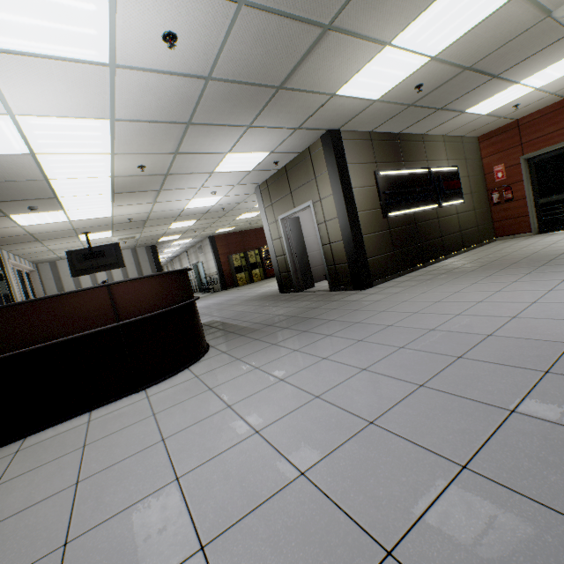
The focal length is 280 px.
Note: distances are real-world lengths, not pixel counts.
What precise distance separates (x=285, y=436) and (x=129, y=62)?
3667mm

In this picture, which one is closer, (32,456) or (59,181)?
(32,456)

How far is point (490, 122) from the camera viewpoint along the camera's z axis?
7.64 m

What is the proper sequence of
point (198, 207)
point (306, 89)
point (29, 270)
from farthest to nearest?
point (29, 270), point (198, 207), point (306, 89)

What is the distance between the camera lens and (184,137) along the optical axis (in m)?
4.57

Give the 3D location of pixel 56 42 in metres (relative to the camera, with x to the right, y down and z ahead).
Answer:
(-1.94, -2.07, 2.44)

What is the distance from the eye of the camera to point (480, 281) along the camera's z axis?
4277 millimetres

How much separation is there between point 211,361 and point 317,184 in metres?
4.51

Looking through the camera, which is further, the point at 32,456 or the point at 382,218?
the point at 382,218

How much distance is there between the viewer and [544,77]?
18.1 ft

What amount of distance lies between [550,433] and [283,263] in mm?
7172

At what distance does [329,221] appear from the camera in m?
6.23

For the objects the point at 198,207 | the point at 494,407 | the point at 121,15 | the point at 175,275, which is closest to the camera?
the point at 494,407

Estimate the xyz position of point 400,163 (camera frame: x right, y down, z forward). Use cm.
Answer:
(283, -283, 673)

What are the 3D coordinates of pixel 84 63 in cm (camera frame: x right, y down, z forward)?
(-191, -211, 272)

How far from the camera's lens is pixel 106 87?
3.09 meters

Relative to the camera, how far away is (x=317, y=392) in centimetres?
211

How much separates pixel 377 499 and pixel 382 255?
5.61 meters

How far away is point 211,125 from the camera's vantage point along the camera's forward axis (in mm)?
4383

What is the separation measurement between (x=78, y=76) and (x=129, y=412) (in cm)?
334

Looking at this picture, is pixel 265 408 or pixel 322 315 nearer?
pixel 265 408

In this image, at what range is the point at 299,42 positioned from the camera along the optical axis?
3102 mm

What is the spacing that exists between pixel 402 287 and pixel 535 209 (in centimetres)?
638
